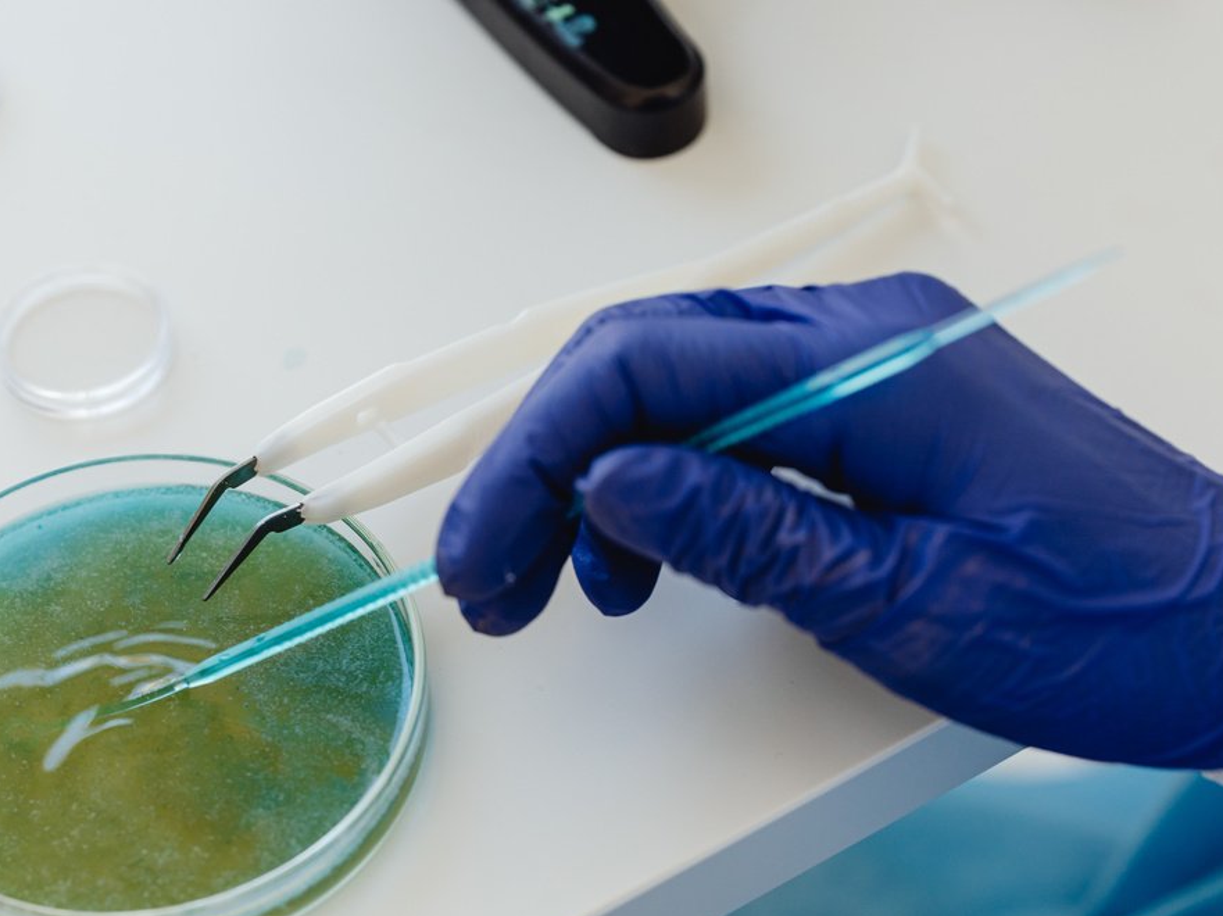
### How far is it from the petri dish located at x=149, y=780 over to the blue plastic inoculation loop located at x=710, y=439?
about 10.4 centimeters

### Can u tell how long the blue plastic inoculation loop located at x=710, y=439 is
about 16.9 centimeters

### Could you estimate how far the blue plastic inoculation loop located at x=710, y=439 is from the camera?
about 41.7 centimeters

